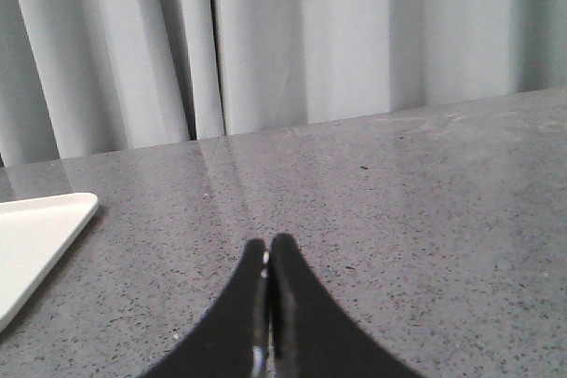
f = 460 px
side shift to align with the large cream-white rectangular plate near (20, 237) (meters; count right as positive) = -0.230
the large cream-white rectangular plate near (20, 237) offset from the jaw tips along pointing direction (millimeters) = 267
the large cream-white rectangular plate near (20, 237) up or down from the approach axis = down
